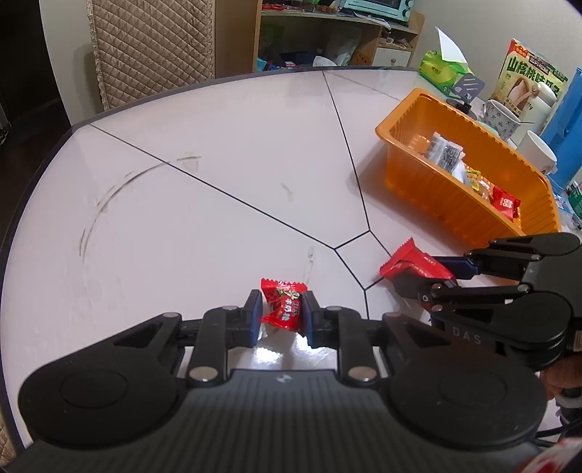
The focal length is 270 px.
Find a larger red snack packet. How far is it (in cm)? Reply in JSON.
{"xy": [282, 294], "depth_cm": 15.5}
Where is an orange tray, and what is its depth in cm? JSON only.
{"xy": [502, 158], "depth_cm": 30.3}
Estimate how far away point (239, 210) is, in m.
0.247
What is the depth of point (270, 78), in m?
0.424
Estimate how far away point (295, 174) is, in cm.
28.2
